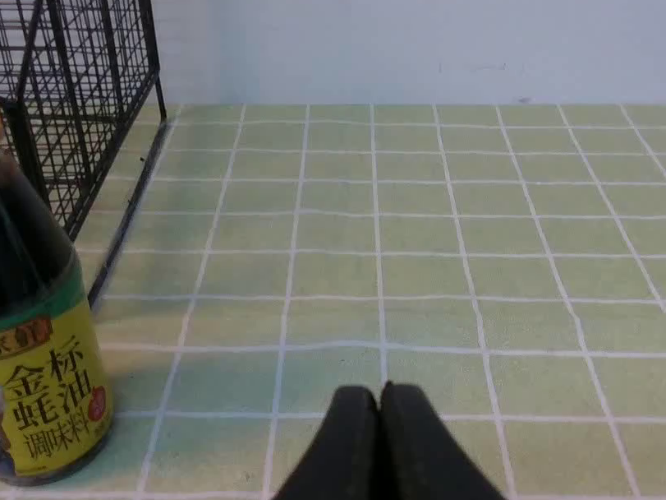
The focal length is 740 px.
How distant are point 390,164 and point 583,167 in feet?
0.428

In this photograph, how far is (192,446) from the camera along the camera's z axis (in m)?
0.308

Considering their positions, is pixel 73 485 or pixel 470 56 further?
pixel 470 56

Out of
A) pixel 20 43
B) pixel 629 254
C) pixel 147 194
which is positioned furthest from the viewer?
pixel 20 43

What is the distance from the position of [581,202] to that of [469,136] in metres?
0.107

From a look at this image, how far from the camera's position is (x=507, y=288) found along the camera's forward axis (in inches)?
15.48

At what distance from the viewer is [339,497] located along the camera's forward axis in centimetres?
8.2

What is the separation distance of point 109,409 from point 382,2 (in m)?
0.357

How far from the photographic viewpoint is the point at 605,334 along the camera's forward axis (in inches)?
14.29

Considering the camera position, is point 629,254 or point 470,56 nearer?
point 629,254

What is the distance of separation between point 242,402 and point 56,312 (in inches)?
3.82

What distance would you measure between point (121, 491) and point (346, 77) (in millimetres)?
370

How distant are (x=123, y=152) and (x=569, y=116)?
0.330 metres

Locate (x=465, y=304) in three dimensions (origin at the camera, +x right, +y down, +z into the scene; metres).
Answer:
(0.068, 0.028, 0.381)

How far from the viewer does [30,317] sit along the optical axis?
0.254 metres

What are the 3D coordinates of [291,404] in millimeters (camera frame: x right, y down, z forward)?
(-18, 67, 326)

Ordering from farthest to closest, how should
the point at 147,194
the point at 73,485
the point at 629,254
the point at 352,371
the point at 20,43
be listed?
the point at 20,43 > the point at 147,194 > the point at 629,254 > the point at 352,371 > the point at 73,485

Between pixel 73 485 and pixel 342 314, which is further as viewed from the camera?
pixel 342 314

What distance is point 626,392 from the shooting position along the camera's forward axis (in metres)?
0.331

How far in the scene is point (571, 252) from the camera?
0.419 meters

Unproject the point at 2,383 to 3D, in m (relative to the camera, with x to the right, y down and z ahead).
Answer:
(-0.112, 0.045, 0.258)

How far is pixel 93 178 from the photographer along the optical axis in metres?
0.399

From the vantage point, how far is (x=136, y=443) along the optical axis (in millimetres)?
309
